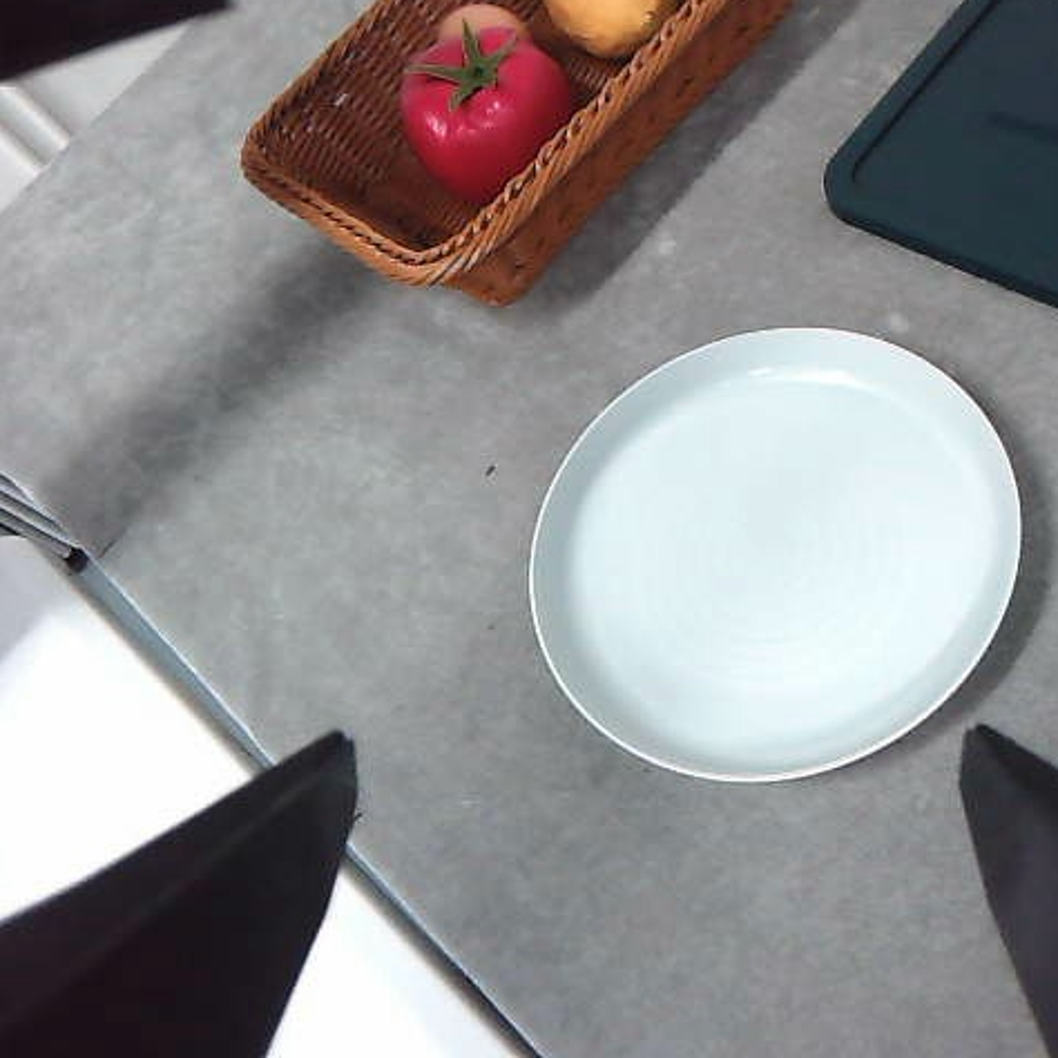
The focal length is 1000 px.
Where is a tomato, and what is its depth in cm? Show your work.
Pixel: (481, 103)
Edges: (424, 163), (533, 43)
Size in the image = sqrt((533 - 424)^2 + (163 - 43)^2) = 162 px
Physical size: about 7.9 cm
Depth = focal length * physical size / size in the image = 1000 * 7.9 / 162 = 48.8 cm
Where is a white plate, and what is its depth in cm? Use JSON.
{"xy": [775, 552], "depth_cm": 38.2}
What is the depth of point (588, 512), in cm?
41.4
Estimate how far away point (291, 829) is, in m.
0.103
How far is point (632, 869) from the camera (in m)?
0.350
